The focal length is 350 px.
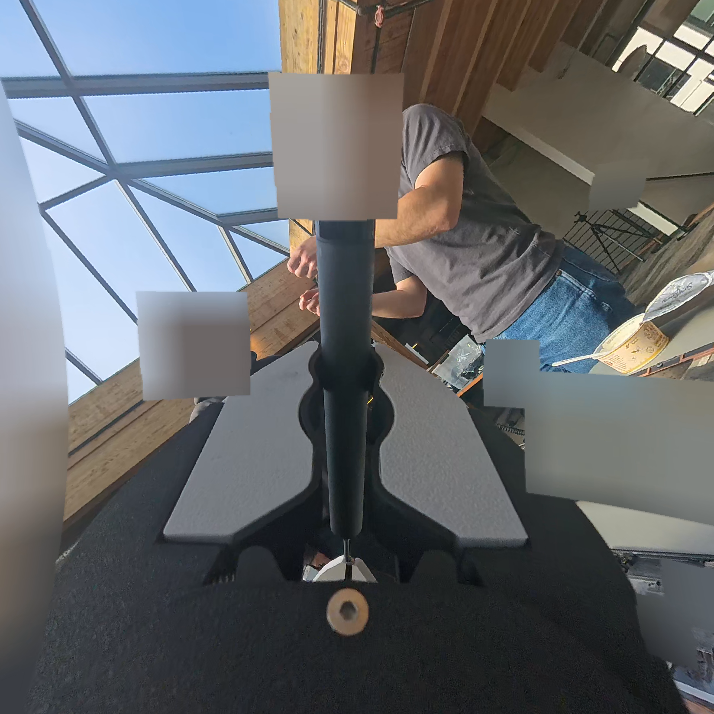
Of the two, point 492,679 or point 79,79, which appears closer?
point 492,679

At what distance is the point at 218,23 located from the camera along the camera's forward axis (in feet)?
10.36

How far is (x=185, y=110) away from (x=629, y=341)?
178.93 inches

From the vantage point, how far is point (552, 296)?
0.79m

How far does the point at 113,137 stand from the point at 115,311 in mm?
1910

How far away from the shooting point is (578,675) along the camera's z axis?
0.143ft

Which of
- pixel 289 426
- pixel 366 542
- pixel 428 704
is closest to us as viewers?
pixel 428 704

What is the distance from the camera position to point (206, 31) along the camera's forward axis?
3182 millimetres

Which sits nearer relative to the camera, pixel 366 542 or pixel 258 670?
pixel 258 670

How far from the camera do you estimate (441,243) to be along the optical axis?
0.84 m

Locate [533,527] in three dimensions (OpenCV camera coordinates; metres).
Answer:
(0.033, 0.032, 0.065)

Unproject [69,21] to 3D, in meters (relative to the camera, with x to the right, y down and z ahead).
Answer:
(-2.318, -2.677, 2.823)

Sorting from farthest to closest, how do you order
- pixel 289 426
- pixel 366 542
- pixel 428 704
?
pixel 366 542 → pixel 289 426 → pixel 428 704

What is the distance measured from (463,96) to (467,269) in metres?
5.58

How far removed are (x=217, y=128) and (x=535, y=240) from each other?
14.146 feet

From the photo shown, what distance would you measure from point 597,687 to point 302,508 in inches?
1.94

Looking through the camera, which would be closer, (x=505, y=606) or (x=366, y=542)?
(x=505, y=606)

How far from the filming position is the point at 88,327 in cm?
414.8

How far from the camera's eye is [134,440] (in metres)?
4.13

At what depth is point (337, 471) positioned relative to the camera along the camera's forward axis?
0.14 metres

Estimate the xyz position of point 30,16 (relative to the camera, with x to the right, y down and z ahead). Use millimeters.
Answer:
(-2523, -2619, 2708)

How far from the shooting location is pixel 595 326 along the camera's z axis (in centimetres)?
77.0

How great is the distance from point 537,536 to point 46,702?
0.07 meters
